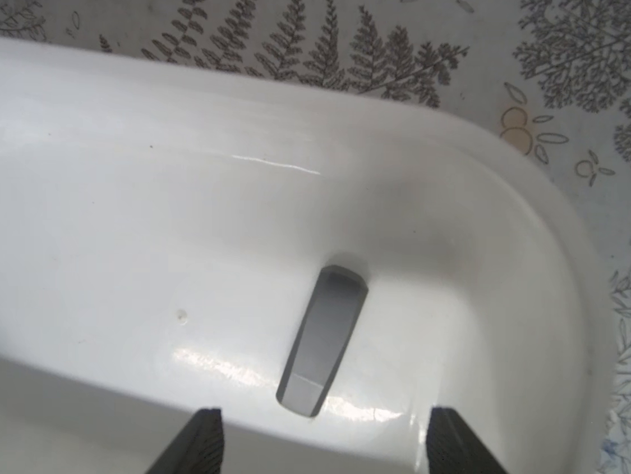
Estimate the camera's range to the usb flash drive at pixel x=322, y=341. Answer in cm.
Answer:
Roughly 14.6 cm.
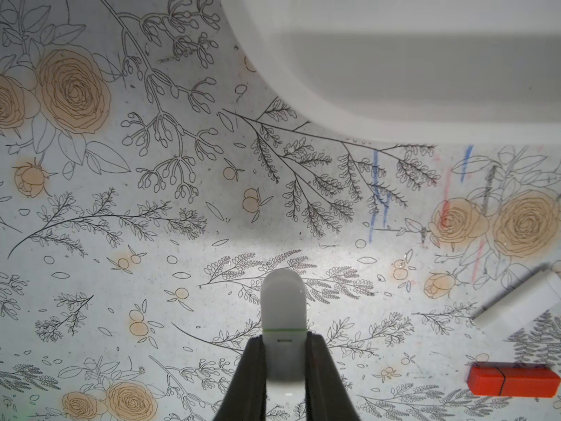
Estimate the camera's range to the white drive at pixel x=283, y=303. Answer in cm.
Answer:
Roughly 8.8 cm.
